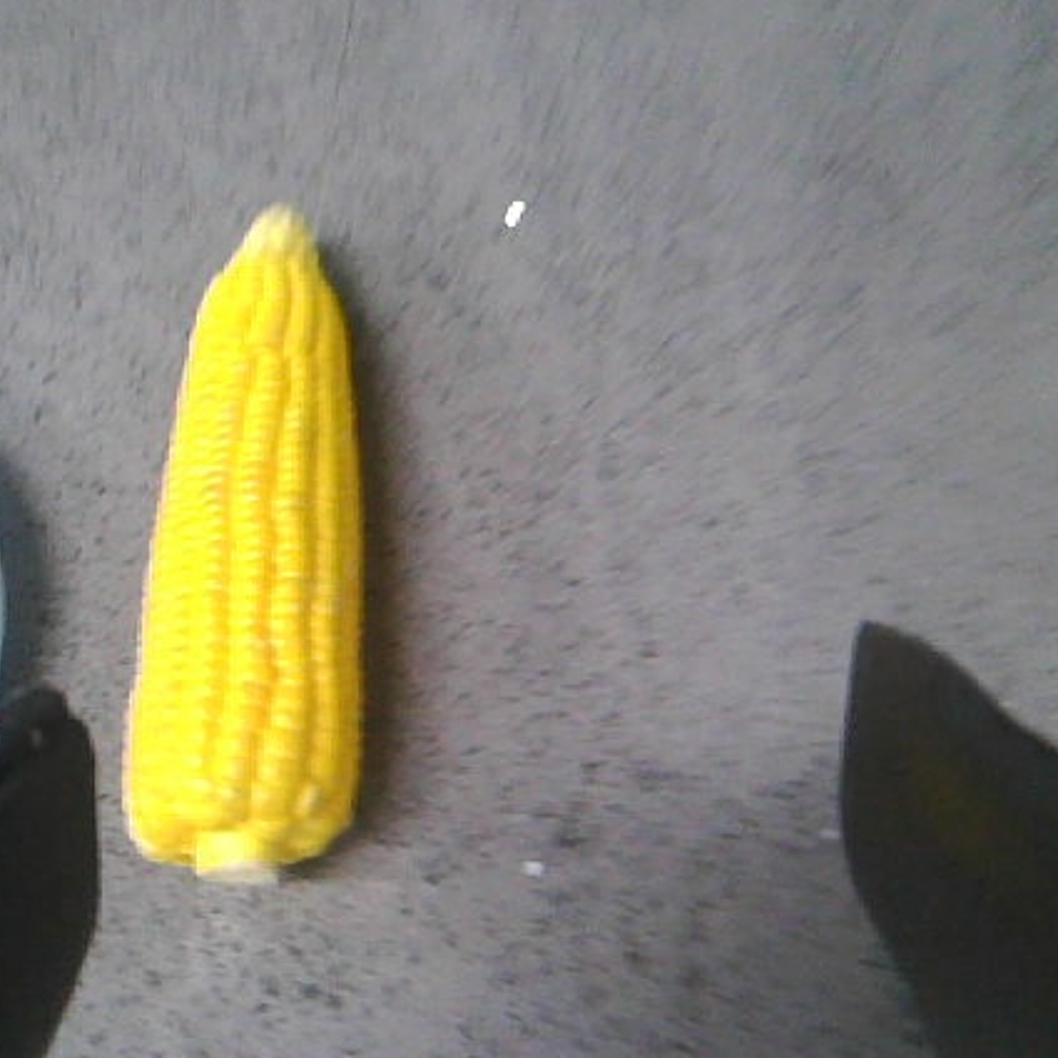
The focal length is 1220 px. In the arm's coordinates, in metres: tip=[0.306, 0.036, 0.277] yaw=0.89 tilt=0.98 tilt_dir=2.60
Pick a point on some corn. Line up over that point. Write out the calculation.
Corn: pixel (242, 765)
Going straight down, the gripper lands at: (660, 1044)
Error right in the image ≈ -0.073 m
Error up in the image ≈ 0.045 m
Image right, in the arm's axes = (cos(yaw), sin(yaw)) = (cos(0.89), sin(0.89)) = (0.629, 0.777)
Image up, in the arm's axes = (-sin(yaw), cos(yaw)) = (-0.777, 0.629)
Move = error right × image right + error up × image up = -0.073 × (0.629, 0.777) + 0.045 × (-0.777, 0.629) = (-0.081, -0.028) m
New position = tip + move = (0.306, 0.036) + (-0.081, -0.028) = (0.225, 0.008) m
Length of the move = √((-0.081)² + (-0.028)²) = 0.086 m
Lined up before the move (within 0.02 m)? 0.086 ≥ 0.02, so no
